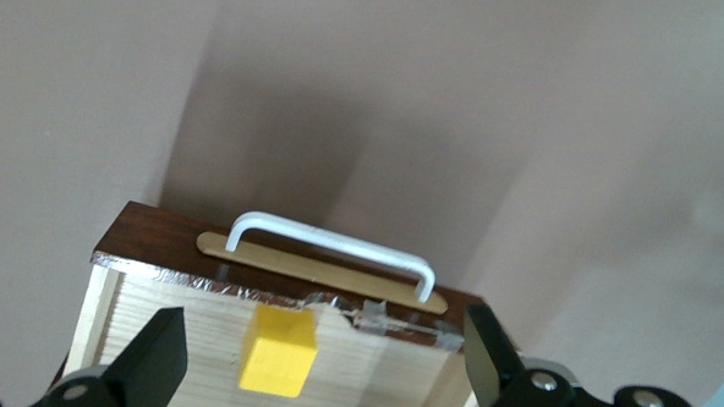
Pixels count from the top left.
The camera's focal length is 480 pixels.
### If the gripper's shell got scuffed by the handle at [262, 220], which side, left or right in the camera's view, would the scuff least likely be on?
right

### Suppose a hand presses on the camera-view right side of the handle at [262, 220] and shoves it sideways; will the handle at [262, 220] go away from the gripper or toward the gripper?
away from the gripper

